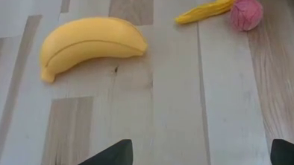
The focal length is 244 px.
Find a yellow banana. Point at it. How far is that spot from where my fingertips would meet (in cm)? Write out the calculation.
Where the fingertips would meet: pixel (203, 148), depth ≈ 10.9 cm
Yellow banana: pixel (92, 42), depth ≈ 20.0 cm
Forward = object depth − fingertip depth = 20.0 − 10.9 = 9.1 cm
Right of the fingertips ≈ -8.2 cm
Down from the fingertips ≈ -7.2 cm
Total distance = √(forward² + right² + down²) = √(9.1² + (-8.2)² + (-7.2)²) = 14.2 cm
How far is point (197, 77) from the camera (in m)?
0.21
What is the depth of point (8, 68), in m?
0.23
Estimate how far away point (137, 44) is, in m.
0.21
